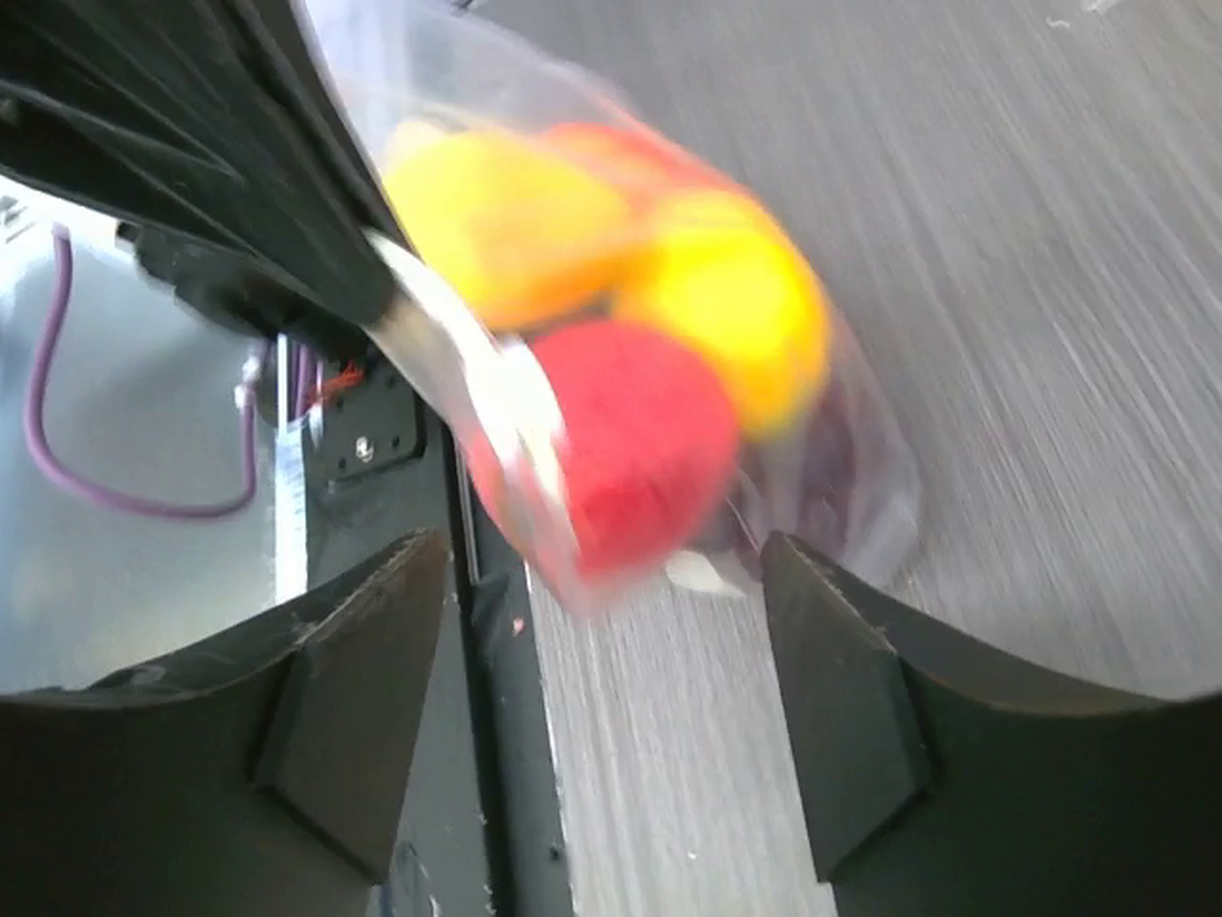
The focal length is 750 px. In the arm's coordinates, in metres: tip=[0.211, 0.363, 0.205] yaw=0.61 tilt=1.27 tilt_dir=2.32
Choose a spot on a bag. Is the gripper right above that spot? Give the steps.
Bag: at (669, 402)
Going straight down, the gripper lands at: (794, 652)
Offset right in the picture: about 0.007 m (as if seen from straight overhead; perspective puts the point's pixel left of the landing spot)
Offset up in the picture: about 0.040 m
Picture right, in the arm's axes = (cos(yaw), sin(yaw)) = (cos(0.61), sin(0.61)) = (0.820, 0.573)
Picture up, in the arm's axes = (-sin(yaw), cos(yaw)) = (-0.573, 0.820)
Move = offset right * picture right + offset up * picture up = 0.007 * (0.820, 0.573) + 0.040 * (-0.573, 0.820) = (-0.017, 0.037) m
Goal = tip + move = (0.211, 0.363) + (-0.017, 0.037) = (0.194, 0.400) m
Distance to move = sqrt((-0.017)^2 + 0.037^2) = 0.041 m
Lined up (within 0.02 m)? 0.041 >= 0.02, so no
